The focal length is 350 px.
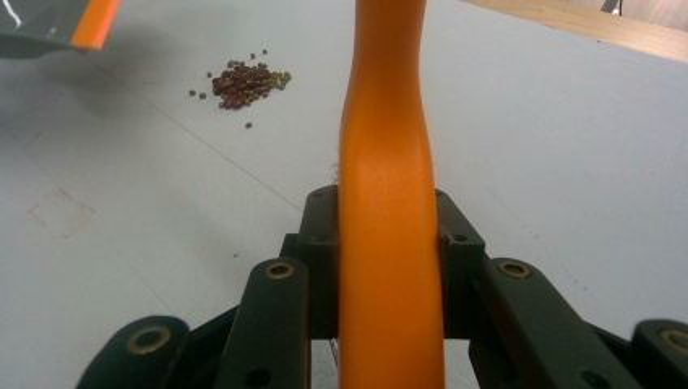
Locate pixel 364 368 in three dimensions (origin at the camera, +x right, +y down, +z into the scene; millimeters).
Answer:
(4, 35, 70)

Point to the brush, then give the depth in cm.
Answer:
[388,162], 8.7 cm

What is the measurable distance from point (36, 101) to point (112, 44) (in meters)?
0.095

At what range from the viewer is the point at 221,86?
11.72 inches

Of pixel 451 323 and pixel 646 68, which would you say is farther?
pixel 646 68

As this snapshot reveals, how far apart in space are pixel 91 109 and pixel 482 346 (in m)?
0.350

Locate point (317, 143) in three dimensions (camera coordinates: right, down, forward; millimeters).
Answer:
(-19, -37, 259)

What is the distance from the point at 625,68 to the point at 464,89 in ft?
0.441

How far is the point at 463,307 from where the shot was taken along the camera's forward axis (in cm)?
7.8

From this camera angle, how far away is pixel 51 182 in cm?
25.3

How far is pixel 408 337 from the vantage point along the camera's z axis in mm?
71

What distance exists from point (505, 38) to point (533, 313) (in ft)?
1.105

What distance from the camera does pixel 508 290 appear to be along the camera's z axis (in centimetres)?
6.5

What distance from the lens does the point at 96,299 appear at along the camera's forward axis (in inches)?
7.79

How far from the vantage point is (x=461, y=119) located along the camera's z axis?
0.266 meters

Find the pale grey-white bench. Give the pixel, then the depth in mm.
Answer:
(526,146), 245 mm

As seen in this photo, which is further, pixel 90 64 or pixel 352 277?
pixel 90 64

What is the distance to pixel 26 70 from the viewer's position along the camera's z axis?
34.3 centimetres

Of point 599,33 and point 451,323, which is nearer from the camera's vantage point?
point 451,323
